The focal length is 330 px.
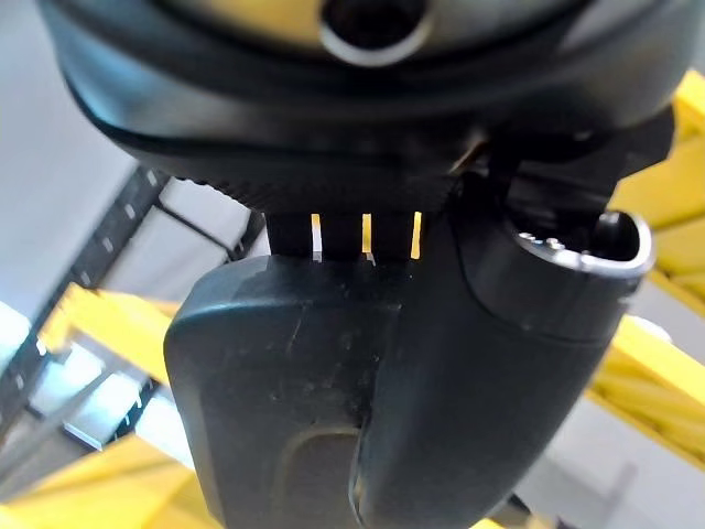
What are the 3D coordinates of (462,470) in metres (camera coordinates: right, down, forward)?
(0.026, 0.051, 0.088)

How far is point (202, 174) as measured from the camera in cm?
6.3

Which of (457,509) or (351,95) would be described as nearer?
(351,95)

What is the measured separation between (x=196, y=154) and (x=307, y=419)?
8.0cm

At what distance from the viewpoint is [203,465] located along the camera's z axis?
4.58 inches

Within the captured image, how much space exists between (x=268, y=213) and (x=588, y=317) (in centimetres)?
8.4

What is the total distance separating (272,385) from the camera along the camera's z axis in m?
0.097

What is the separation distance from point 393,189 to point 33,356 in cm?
65.6

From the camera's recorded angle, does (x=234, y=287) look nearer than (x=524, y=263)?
No

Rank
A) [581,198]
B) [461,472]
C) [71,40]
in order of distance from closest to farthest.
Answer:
[71,40] → [581,198] → [461,472]

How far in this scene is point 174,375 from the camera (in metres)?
0.102

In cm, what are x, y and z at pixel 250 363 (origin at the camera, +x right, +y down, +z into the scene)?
(-3.2, 2.4, 9.4)

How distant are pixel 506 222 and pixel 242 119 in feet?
0.165

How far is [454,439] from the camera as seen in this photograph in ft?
0.276

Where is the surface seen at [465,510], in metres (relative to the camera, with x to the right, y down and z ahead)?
(0.029, 0.067, 0.096)

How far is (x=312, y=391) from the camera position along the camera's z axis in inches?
3.87

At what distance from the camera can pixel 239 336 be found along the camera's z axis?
3.64 inches

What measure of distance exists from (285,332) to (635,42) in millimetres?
88

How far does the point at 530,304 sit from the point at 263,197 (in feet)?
0.218

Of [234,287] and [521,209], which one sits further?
[234,287]

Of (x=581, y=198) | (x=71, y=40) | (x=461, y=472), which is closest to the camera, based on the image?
(x=71, y=40)

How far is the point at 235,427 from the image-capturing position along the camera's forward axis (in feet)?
0.344

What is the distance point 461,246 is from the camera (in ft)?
0.230
